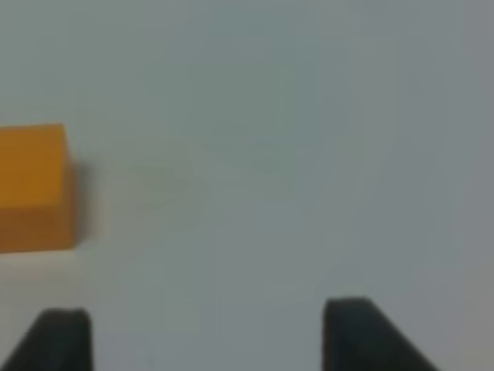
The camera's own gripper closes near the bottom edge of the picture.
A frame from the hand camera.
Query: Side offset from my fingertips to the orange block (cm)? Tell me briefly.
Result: About 6.1 centimeters left.
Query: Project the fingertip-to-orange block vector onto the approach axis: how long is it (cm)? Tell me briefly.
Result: 23.6 centimeters more.
